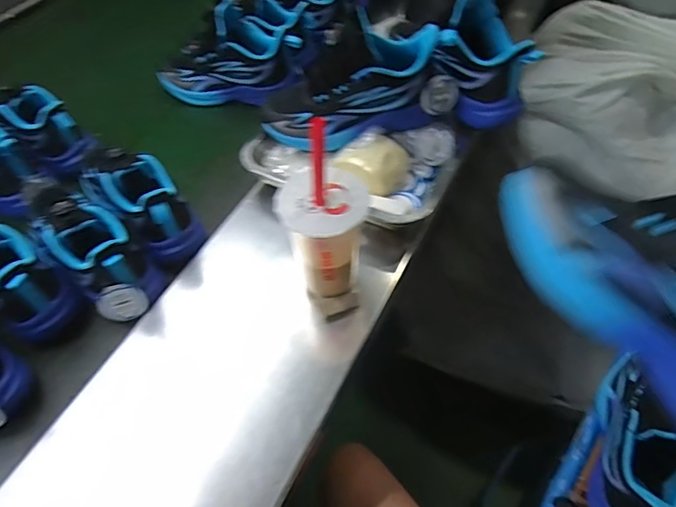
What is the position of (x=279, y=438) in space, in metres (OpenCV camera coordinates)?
(-0.056, 0.177, 0.455)

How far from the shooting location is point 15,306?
20.01 inches

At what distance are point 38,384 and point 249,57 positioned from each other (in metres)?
0.548

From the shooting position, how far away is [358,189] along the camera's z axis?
0.463m

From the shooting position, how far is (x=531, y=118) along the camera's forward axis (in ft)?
2.796

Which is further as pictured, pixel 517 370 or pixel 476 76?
pixel 517 370

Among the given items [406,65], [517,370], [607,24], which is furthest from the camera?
[517,370]

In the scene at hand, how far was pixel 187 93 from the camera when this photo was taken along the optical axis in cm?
82.5

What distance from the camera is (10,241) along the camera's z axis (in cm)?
51.8

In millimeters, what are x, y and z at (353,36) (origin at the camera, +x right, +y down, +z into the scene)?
(17, -248, 545)

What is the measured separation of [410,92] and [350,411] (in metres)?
0.781

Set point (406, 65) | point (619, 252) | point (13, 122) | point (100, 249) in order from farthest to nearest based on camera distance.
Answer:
1. point (13, 122)
2. point (406, 65)
3. point (100, 249)
4. point (619, 252)

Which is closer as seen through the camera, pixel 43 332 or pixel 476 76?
pixel 43 332

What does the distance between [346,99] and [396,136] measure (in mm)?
91

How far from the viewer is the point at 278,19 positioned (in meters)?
0.835

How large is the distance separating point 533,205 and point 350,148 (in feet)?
1.099

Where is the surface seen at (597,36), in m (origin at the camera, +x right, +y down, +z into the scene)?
(0.497, -0.416, 0.925)

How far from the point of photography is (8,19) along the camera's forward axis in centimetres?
102.6

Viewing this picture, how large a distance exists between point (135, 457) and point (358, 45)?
1.821 ft

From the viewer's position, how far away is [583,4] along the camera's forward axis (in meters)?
0.971

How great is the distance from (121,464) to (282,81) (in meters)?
0.605

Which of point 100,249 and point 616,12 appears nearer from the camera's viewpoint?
point 100,249

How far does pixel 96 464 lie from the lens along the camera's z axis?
53.3 cm
